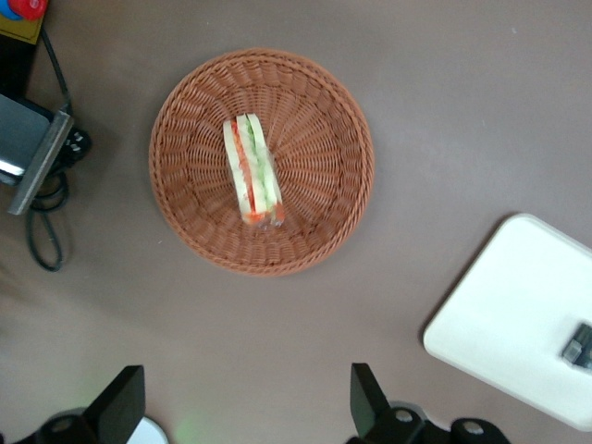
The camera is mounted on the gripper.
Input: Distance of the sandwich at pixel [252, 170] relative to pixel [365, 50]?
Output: Approx. 22.8 centimeters.
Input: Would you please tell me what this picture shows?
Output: A sandwich lies in a round woven basket on a grey surface, with a white rounded panel to the right, a metal device with a black cable to the left, and black gripper parts along the bottom edge.
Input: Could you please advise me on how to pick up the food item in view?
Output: Grip the sandwich gently across its sides so that the soft bread and filling aren't squashed.
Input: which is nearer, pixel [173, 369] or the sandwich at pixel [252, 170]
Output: The sandwich at pixel [252, 170].
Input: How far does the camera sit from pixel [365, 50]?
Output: Approx. 47.6 centimeters.
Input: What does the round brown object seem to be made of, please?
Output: Woven wicker or a similar material
